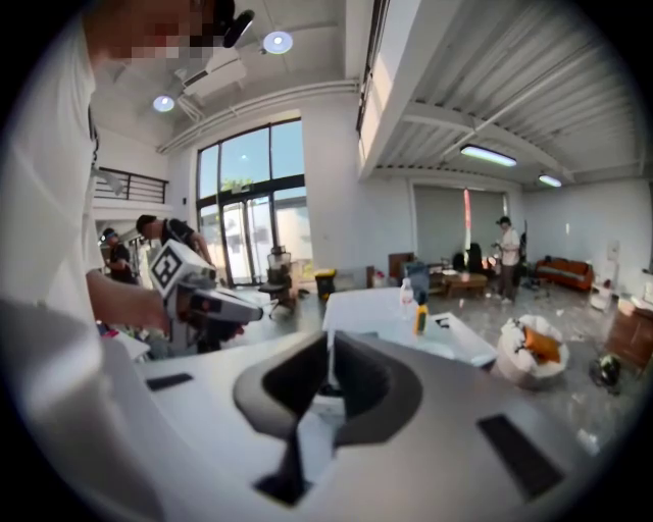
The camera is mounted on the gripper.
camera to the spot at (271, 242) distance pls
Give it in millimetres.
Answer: It's 3797 millimetres away.
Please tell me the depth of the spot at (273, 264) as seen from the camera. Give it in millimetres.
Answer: Maybe 2863 millimetres.
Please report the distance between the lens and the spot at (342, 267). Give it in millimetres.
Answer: 3450 millimetres from the camera.
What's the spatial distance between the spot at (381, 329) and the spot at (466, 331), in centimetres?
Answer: 74.8 centimetres
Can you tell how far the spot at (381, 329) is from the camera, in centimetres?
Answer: It's 71.8 centimetres away.
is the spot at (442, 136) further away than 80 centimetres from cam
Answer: yes
